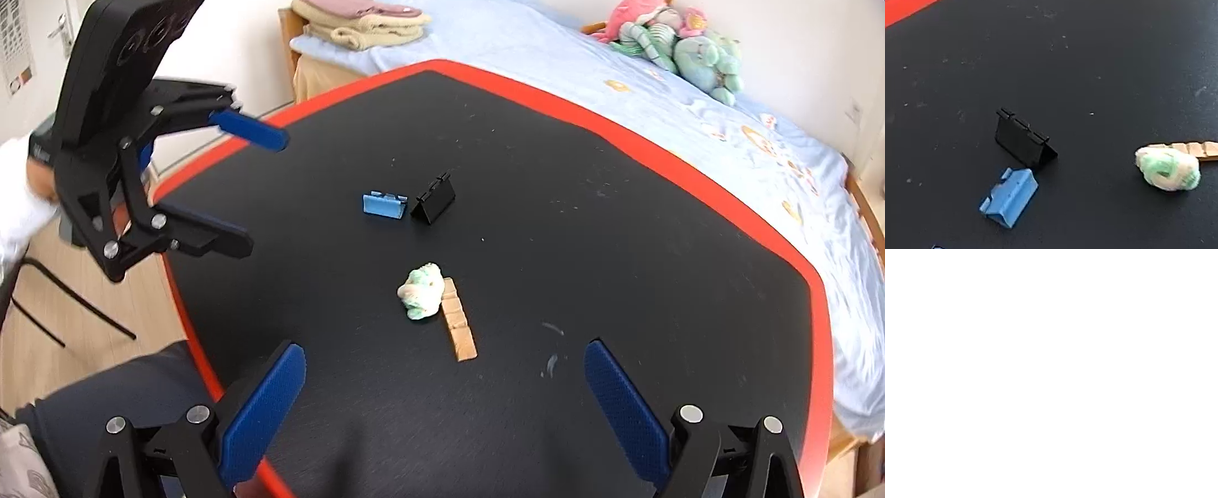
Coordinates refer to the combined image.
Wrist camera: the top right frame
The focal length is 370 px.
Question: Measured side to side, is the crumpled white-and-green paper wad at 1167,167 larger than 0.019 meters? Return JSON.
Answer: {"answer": true}

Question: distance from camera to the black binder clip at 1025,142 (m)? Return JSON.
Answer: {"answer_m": 0.212}

